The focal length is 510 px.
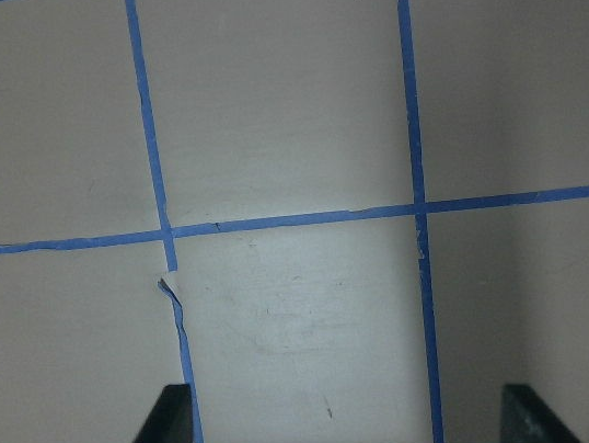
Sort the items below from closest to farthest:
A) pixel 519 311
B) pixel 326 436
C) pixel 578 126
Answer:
pixel 578 126
pixel 519 311
pixel 326 436

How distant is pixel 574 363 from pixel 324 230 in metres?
0.262

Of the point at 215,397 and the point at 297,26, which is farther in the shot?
the point at 215,397

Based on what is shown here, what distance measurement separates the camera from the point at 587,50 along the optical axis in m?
0.416

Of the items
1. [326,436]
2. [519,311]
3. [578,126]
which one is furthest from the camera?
[326,436]

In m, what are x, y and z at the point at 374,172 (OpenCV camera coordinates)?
(0.073, -0.044, 0.459)

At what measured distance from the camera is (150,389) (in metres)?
0.532

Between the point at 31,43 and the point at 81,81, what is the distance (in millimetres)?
60

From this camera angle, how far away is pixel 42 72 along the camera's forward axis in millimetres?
485

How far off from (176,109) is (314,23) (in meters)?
0.148

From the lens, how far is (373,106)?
1.470 feet

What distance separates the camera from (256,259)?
0.490 m

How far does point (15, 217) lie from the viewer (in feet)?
1.695

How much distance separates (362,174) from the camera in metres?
0.461

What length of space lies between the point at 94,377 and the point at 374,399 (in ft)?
0.955

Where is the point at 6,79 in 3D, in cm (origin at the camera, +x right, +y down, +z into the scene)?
(-27.8, -13.7, 49.1)

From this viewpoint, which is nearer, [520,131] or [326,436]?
[520,131]

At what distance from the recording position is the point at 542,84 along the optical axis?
42.5 cm

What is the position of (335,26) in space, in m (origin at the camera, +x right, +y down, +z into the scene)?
(0.036, -0.170, 0.440)

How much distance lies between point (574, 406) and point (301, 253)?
0.967 feet

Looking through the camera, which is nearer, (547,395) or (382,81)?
(382,81)

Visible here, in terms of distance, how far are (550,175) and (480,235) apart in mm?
79

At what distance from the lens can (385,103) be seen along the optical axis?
0.446m
